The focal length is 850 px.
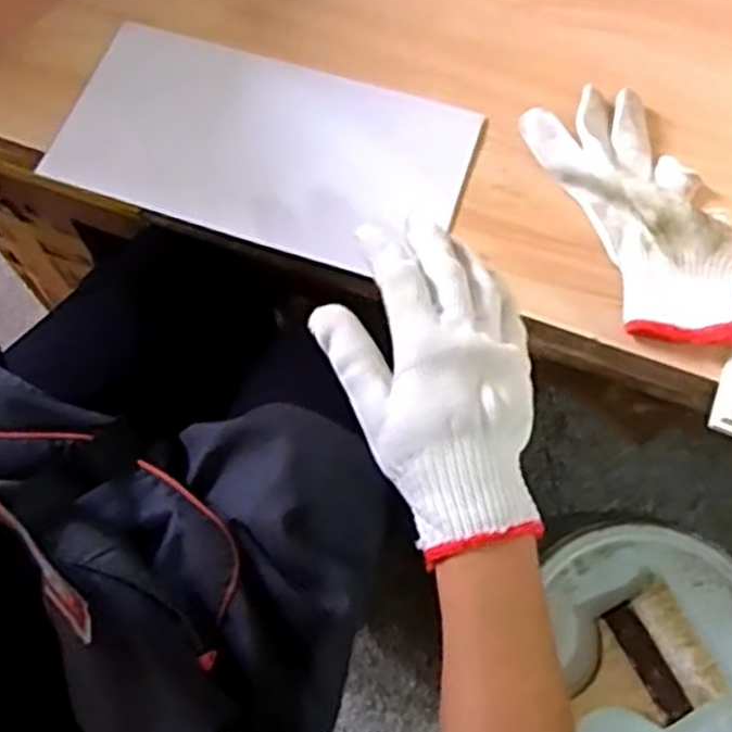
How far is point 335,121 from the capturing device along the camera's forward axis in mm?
550

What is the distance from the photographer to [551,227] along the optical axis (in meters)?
0.543

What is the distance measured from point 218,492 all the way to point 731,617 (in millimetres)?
494

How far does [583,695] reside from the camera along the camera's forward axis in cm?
75.2

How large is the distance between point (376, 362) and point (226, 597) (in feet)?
0.730

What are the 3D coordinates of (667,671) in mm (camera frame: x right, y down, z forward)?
(266, 270, 752)

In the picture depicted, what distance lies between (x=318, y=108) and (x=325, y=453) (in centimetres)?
23.4

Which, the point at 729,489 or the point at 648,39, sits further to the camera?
the point at 729,489

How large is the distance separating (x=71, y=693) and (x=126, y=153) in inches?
14.36

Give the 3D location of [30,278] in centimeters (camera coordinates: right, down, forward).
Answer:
(-41.0, -10.7, 104.0)

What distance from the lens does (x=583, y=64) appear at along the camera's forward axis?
59.0 centimetres

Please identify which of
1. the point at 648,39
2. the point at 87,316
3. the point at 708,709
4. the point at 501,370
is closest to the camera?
the point at 501,370

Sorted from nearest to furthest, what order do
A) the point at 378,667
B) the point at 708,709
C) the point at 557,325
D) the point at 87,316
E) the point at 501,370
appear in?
the point at 501,370
the point at 557,325
the point at 87,316
the point at 708,709
the point at 378,667

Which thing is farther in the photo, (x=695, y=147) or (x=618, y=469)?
(x=618, y=469)

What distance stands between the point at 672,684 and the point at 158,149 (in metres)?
0.619

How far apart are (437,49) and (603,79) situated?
0.118 m

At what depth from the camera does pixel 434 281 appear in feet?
1.443

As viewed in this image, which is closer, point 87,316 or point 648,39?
point 648,39

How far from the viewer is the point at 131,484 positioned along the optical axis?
583 millimetres

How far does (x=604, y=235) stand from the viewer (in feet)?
1.755

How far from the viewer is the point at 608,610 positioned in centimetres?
78.0

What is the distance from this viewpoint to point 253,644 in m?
0.556

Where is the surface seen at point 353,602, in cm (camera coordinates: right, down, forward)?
(-0.8, 16.2, 58.5)
